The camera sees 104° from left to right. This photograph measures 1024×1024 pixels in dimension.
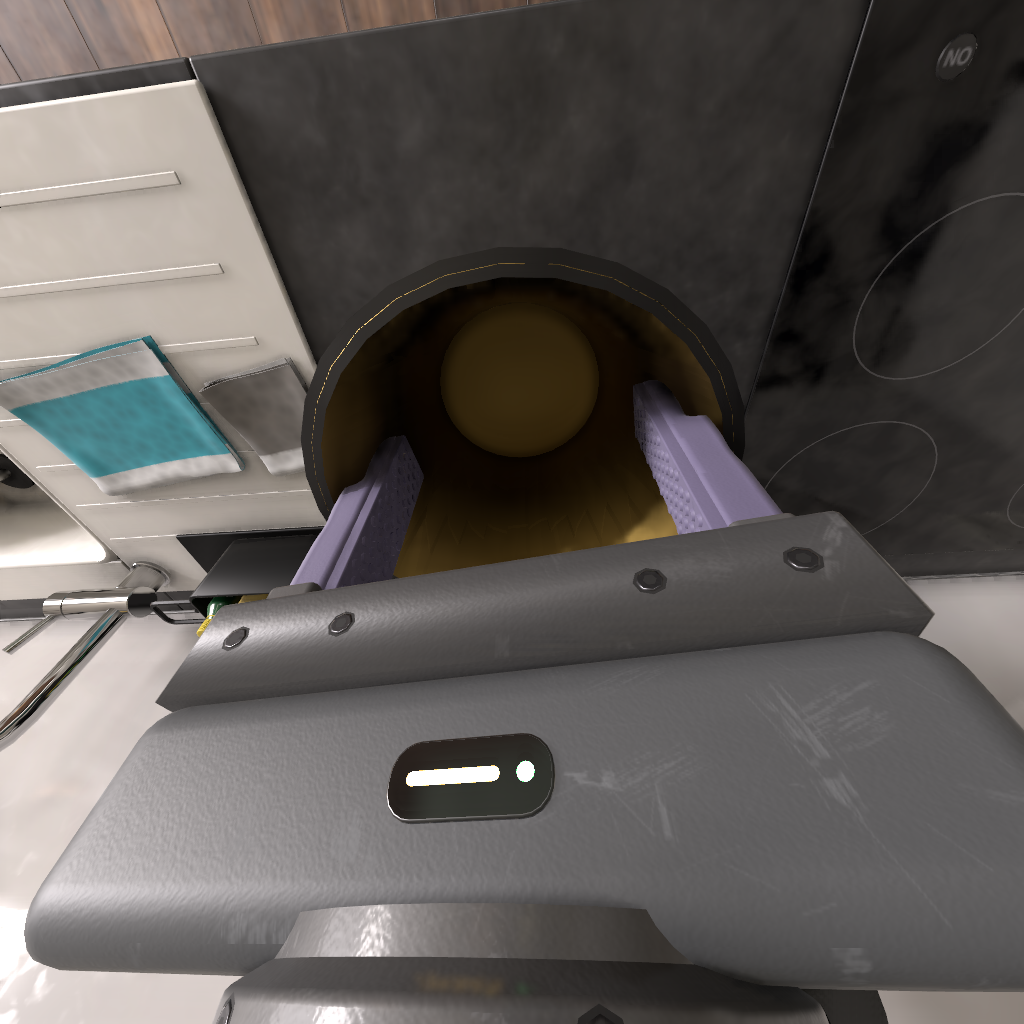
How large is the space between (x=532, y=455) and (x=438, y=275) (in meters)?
0.129

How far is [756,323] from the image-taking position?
37.2 cm

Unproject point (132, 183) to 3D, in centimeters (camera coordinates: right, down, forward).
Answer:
(-29.1, -25.2, 30.7)

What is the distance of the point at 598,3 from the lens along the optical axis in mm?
253

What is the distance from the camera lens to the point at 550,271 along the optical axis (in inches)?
3.39

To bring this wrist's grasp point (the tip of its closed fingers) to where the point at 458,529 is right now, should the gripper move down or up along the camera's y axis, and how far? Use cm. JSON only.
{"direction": "down", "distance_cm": 3.7}

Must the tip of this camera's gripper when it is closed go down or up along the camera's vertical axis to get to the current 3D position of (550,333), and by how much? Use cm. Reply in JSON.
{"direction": "up", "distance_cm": 4.8}

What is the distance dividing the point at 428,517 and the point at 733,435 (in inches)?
4.59

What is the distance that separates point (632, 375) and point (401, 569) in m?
0.115

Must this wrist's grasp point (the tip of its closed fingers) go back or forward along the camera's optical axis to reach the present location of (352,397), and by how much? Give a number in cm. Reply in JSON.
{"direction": "back", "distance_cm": 3.0}

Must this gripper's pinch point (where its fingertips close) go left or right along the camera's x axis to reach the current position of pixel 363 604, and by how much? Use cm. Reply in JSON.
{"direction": "left", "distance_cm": 2.9}

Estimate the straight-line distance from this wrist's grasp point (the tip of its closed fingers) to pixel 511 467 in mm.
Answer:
58

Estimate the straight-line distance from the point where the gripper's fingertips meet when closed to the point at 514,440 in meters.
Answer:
0.056

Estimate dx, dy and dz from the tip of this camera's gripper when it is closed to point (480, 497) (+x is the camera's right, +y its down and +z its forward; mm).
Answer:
(-18, 22, 43)

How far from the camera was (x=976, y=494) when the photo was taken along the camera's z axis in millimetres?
489

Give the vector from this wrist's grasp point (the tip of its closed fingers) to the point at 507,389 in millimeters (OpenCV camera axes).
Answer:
(-5, -28, 38)

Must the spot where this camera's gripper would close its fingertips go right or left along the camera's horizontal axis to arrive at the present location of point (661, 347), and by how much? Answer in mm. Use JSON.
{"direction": "right", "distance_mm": 40}

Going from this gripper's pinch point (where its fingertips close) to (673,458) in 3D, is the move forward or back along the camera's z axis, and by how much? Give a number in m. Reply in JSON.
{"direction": "back", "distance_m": 0.049}

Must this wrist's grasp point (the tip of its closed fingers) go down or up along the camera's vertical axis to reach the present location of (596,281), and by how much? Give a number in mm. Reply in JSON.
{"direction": "up", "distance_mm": 21}

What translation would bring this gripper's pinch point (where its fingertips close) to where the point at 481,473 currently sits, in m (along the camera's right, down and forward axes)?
(-0.018, 0.010, 0.050)
